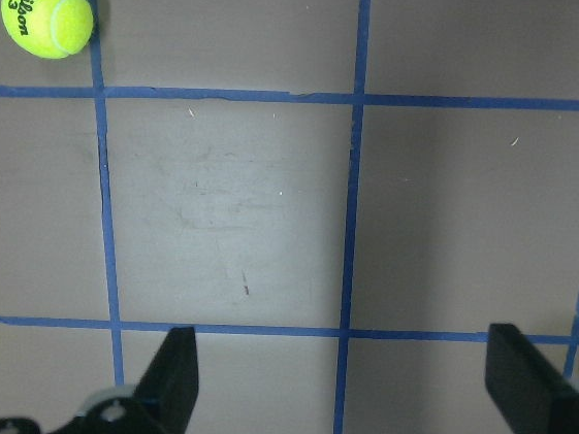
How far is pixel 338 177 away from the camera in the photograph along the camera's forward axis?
455mm

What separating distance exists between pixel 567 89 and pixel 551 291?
197mm

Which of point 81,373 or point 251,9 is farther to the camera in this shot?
point 81,373

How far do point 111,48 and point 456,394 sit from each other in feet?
1.592

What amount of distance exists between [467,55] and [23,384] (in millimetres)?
562

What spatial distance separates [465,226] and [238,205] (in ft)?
0.724

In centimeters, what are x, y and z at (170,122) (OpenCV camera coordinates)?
(-10.9, -8.7, 44.9)

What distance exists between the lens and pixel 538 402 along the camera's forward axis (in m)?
0.109

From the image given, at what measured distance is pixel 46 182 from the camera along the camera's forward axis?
470 millimetres

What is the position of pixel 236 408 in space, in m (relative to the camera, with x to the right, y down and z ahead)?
(-0.057, 0.210, 0.529)

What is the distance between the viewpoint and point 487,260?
1.544ft

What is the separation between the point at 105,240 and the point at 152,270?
0.054m

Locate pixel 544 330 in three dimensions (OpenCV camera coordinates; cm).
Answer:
(26.3, 11.7, 48.8)

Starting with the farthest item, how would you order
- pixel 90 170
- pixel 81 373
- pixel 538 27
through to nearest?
pixel 81 373, pixel 90 170, pixel 538 27

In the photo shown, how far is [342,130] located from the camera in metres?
0.443

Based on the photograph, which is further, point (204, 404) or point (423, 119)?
point (204, 404)

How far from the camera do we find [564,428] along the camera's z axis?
0.095 m

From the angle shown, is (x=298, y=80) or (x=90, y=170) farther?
(x=90, y=170)

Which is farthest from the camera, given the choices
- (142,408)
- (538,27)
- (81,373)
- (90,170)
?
(81,373)

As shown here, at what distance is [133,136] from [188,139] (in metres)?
0.051

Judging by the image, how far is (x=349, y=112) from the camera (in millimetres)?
439

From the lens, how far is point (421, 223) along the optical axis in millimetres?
464

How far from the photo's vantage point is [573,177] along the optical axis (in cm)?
44.5
